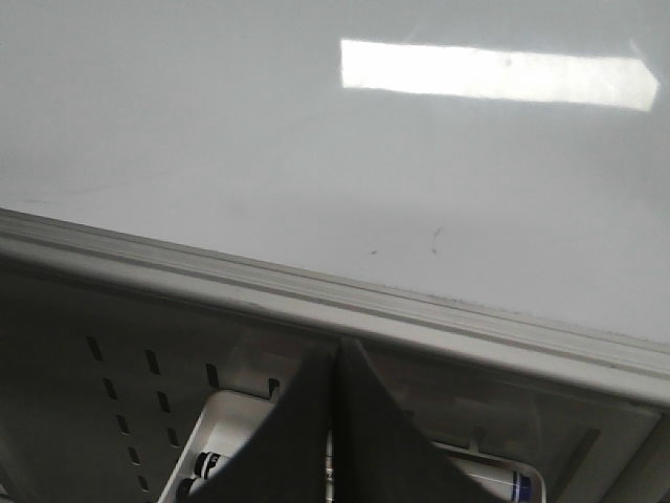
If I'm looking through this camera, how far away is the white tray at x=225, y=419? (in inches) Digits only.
12.5
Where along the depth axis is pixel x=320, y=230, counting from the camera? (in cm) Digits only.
21.3
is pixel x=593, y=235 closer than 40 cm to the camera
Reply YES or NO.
YES
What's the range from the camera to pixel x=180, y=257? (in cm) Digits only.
21.6
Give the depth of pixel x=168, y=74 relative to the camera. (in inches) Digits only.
9.0
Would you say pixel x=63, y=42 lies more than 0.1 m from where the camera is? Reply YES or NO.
YES
